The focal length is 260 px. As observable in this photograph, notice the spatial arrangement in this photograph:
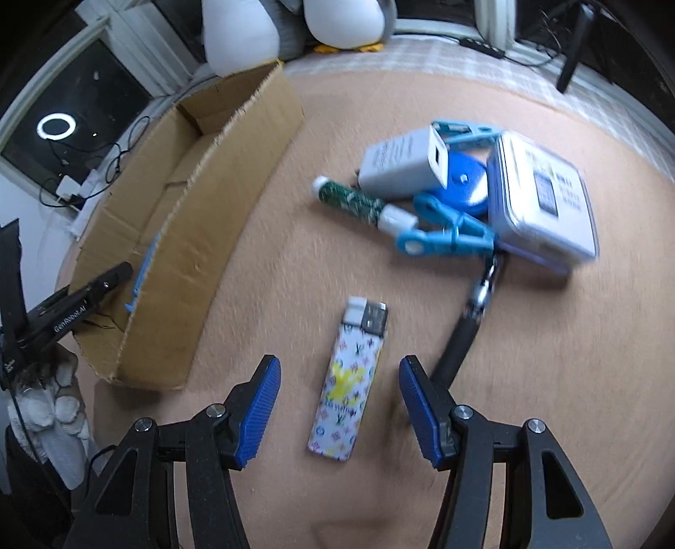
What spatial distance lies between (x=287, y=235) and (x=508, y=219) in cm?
13.1

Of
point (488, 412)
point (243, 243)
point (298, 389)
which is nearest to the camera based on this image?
point (488, 412)

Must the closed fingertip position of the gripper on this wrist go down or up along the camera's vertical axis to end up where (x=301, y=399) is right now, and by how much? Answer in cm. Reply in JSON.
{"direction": "down", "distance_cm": 2.2}

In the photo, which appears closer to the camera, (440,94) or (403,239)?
(403,239)

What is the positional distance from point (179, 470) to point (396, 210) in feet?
0.771

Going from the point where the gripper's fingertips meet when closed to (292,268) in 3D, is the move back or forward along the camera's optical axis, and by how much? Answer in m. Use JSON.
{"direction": "forward", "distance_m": 0.029}

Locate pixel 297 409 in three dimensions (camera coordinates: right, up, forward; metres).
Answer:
(-0.023, -0.064, 0.132)

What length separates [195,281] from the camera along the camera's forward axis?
0.468 feet

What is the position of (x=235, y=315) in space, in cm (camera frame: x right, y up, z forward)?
(-6.7, -1.5, 15.9)

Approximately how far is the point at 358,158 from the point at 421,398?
0.534 ft

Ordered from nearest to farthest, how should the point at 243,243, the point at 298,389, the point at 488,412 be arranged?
the point at 488,412 < the point at 298,389 < the point at 243,243

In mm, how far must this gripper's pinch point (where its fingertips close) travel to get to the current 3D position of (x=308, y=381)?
22

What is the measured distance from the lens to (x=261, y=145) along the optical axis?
0.159m

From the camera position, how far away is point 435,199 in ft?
0.415

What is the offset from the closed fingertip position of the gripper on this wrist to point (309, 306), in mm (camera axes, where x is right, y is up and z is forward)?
(-18, 29, 19)

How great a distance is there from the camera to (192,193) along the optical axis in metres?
0.117

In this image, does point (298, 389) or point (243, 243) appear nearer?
point (298, 389)

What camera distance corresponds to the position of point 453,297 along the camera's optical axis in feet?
0.421

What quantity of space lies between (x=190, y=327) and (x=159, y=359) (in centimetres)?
3.1

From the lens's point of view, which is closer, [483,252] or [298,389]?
[483,252]

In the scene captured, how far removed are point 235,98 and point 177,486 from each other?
13.90 inches

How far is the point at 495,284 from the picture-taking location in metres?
0.123

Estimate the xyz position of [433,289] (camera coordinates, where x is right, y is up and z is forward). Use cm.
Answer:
(5.0, 0.2, 13.2)

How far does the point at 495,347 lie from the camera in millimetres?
114

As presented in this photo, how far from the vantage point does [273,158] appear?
0.180 m

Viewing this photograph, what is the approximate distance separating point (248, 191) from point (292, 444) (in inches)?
6.47

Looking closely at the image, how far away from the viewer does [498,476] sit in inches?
3.63
